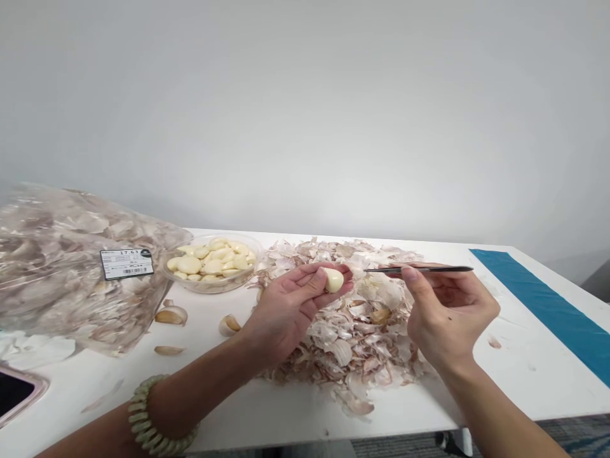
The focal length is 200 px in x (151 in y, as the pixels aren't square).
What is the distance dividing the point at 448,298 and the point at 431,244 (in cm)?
37.9

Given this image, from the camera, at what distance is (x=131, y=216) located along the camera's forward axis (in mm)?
316

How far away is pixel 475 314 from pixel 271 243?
1.191 feet

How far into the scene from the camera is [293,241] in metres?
0.466

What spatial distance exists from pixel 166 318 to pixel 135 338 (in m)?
0.035

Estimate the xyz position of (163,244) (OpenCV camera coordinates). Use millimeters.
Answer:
(-209, 30, 325)

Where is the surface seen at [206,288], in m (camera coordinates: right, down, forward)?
(-0.139, 0.114, 0.304)

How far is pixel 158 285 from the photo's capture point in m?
0.289

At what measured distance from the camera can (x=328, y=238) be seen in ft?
1.588

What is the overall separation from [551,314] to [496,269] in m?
0.136

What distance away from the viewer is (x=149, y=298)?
27.3cm

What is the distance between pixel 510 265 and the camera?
444mm

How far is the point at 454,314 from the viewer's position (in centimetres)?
14.8

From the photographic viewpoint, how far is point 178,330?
269mm

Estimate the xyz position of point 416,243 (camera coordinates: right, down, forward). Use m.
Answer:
(0.288, 0.051, 0.489)

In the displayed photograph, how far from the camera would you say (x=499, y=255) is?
1.563 ft
